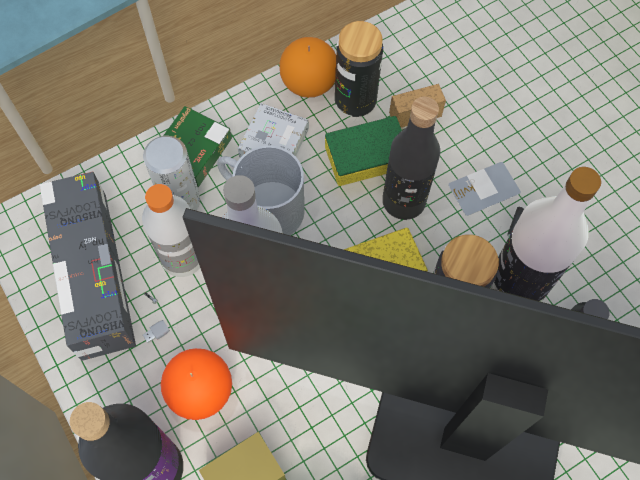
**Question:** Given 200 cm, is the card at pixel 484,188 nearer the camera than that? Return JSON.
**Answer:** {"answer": true}

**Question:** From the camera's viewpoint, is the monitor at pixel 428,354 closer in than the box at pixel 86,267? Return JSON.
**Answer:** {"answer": true}

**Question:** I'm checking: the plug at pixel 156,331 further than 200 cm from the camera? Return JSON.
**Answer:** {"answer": false}

